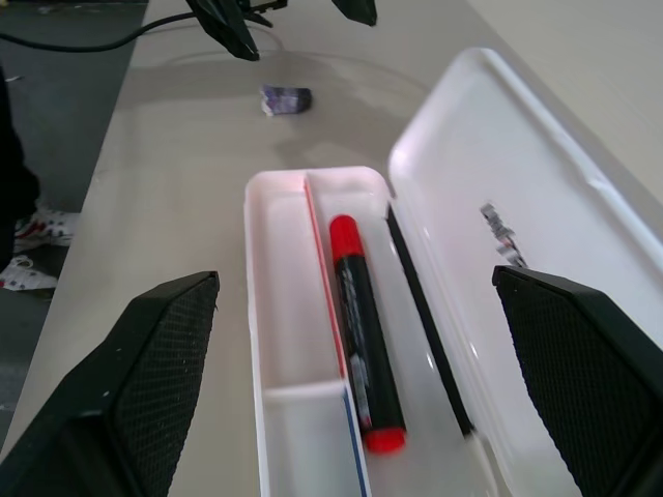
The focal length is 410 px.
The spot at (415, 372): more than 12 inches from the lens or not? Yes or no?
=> no
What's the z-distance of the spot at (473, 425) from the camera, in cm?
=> 16.2 centimeters
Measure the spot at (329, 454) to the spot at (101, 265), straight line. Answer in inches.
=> 6.0 inches
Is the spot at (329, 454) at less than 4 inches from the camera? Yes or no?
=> no
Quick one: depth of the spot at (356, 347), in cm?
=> 17.6 centimeters
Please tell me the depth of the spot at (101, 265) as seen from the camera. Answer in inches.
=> 8.6 inches
